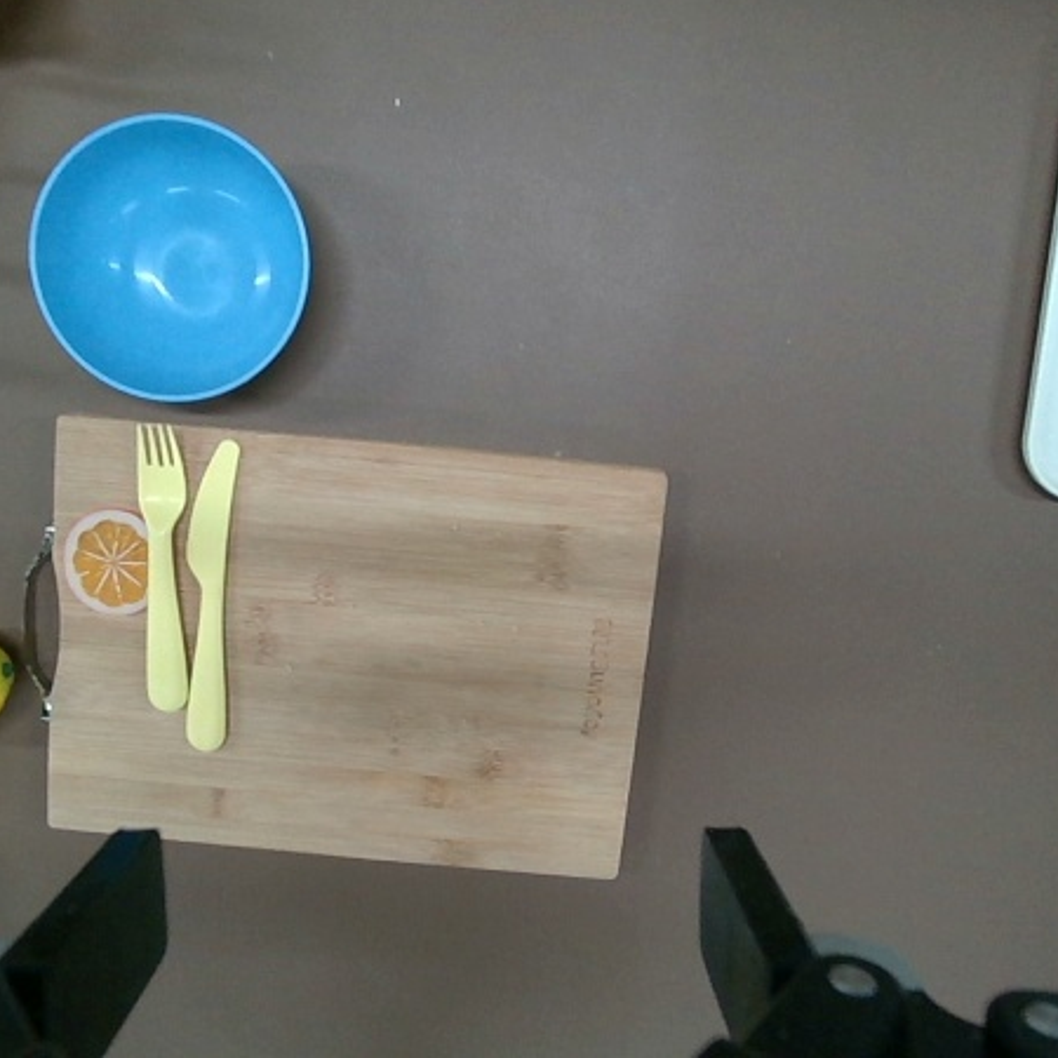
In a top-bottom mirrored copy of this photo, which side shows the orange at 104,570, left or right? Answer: Left
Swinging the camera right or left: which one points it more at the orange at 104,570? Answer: Left
